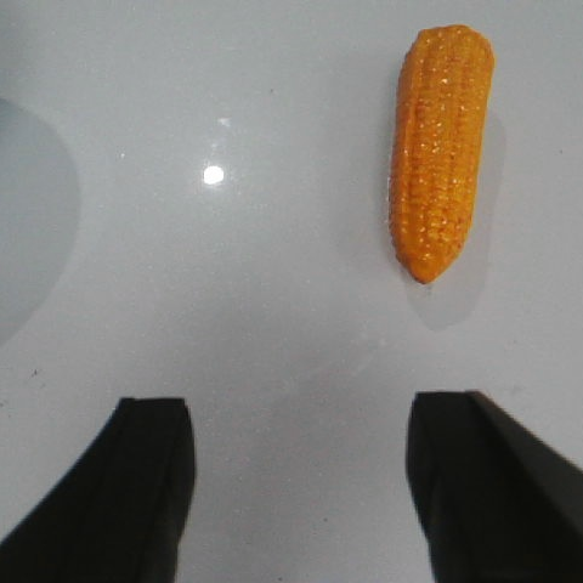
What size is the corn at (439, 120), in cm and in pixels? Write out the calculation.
True size ≈ 12.9 cm
Opposite edges: (417, 279), (453, 25)
Size in the image = √((453 − 417)² + (279 − 25)²) = 257 px
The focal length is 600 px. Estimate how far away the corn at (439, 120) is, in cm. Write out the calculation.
Depth = focal length × true size / size in the image = 600 × 12.9 / 257 = 30.1 cm
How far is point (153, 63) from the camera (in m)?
0.361
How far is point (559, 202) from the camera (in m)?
0.306
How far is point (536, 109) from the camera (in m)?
0.327
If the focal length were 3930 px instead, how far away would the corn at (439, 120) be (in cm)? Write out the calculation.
Depth = focal length × true size / size in the image = 3930 × 12.9 / 257 = 197.3 cm
